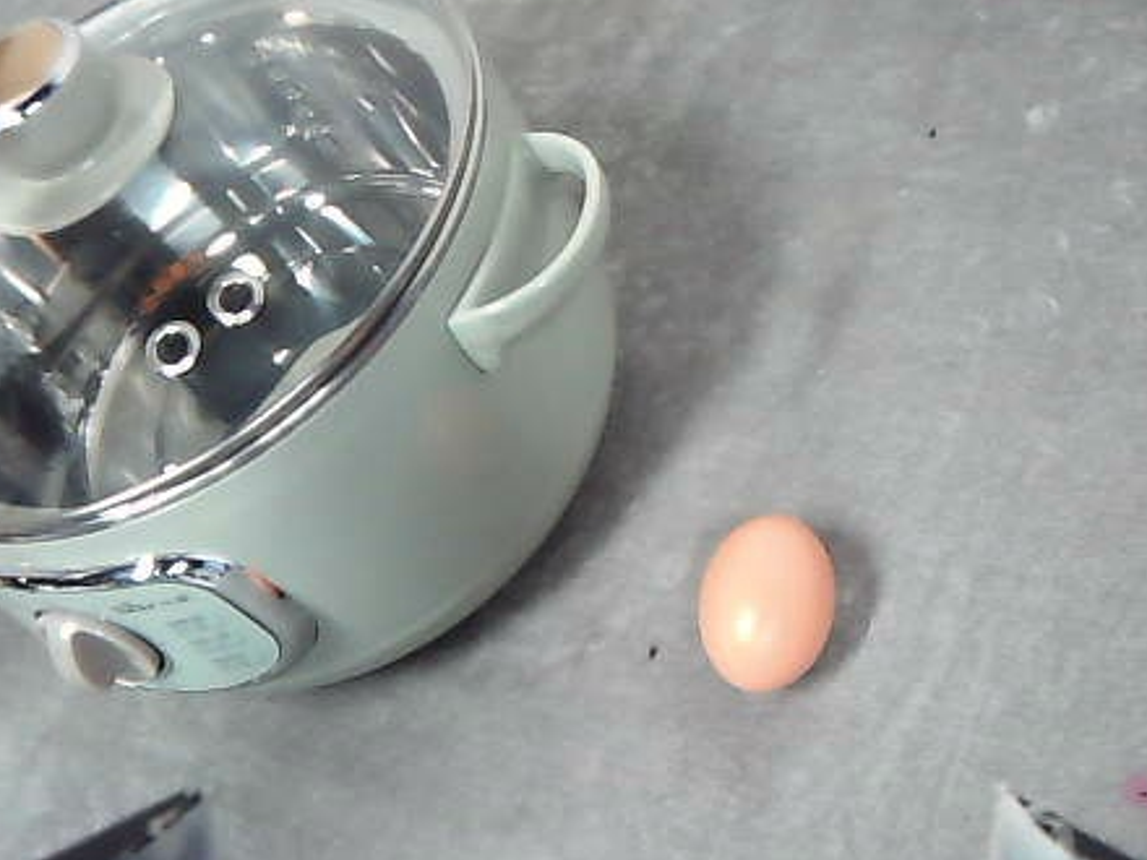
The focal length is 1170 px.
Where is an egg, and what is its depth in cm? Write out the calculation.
Location: (767, 603)
Edges: (766, 517), (766, 691)
Size in pixels = 691 - 517 = 174 px
Real size ~ 5.5 cm
Depth = focal length * real size / size in pixels = 1170 * 5.5 / 174 = 37.0 cm
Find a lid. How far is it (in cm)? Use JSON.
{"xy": [165, 264], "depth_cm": 44.7}
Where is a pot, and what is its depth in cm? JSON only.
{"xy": [400, 496], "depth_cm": 34.9}
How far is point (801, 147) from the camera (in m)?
0.479
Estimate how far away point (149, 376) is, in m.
0.466
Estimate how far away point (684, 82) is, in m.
0.518
